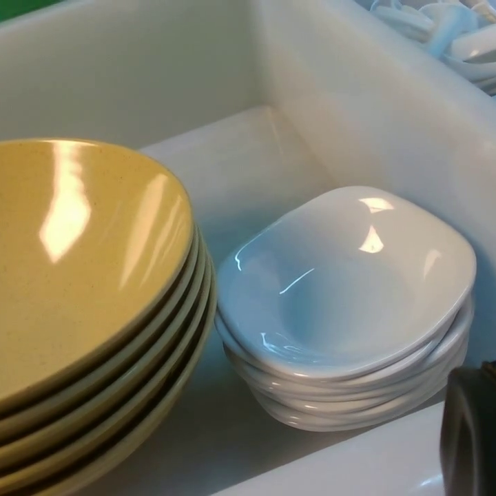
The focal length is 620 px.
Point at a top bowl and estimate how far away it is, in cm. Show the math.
Pixel: (344, 286)
Edges: (240, 343), (450, 227)
Size in pixels = √((450 − 240)² + (343 − 227)²) = 240 px
Real size ≈ 12.5 cm
Depth = focal length × real size / size in pixels = 620 × 12.5 / 240 = 32.3 cm
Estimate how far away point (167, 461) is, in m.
0.361
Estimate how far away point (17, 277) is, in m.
0.350
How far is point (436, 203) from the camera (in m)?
0.345
